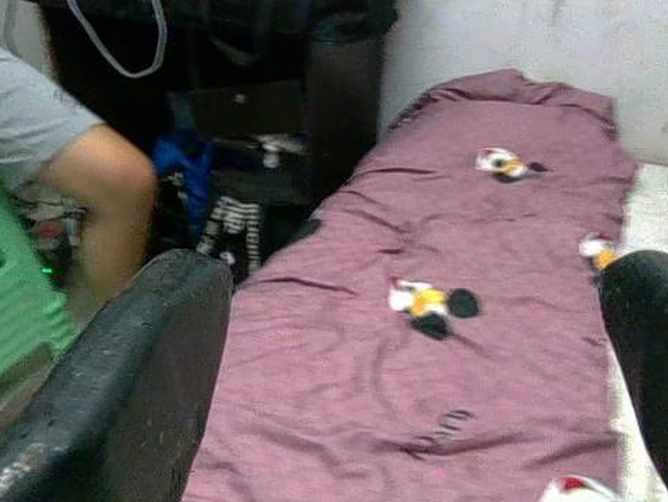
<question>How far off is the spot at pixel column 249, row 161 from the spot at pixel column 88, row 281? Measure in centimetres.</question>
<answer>38.5cm</answer>
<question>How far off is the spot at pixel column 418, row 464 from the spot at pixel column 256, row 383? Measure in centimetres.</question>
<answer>18.6cm</answer>
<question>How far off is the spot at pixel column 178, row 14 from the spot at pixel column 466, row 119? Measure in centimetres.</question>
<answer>57.5cm</answer>
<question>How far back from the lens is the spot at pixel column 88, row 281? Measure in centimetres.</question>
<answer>103.9cm</answer>
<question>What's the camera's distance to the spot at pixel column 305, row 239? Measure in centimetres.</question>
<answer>85.2cm</answer>
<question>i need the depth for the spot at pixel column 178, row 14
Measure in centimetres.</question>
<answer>105.8cm</answer>
